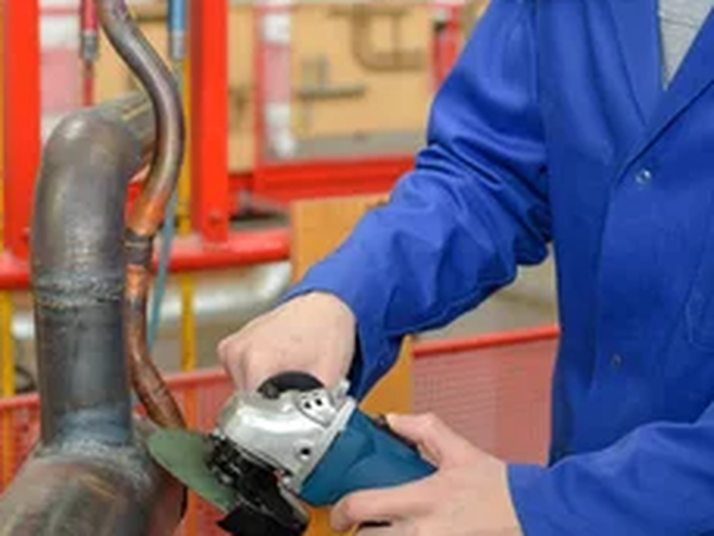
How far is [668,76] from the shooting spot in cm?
166

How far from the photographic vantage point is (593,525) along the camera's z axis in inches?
56.1

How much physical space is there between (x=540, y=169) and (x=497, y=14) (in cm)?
21

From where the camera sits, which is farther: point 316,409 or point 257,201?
point 257,201

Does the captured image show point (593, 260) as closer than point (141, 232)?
No

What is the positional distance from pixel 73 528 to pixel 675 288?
0.76 metres

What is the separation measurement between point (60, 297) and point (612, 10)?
0.74 m

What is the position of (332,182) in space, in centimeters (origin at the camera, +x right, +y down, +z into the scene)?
(-11, -40, 697)

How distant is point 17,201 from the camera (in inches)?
136

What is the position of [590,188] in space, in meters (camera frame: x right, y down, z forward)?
(0.27, -0.09, 1.74)

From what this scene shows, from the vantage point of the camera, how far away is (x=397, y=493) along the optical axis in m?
1.41

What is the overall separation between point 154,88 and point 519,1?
0.64 meters

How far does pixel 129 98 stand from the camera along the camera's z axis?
5.13ft

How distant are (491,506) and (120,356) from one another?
0.38 m

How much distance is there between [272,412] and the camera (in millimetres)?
1369

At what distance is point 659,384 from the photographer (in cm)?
166

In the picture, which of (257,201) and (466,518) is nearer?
(466,518)

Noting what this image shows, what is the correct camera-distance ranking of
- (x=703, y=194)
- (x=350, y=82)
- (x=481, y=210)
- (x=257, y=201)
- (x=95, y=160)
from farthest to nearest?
(x=350, y=82) → (x=257, y=201) → (x=481, y=210) → (x=703, y=194) → (x=95, y=160)

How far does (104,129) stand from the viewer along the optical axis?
134 centimetres

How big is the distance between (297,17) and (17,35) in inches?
189

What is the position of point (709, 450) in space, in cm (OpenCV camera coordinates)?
(33, 17, 141)

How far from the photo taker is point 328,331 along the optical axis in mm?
1646

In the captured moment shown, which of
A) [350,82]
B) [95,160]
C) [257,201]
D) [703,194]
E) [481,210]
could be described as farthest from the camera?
[350,82]
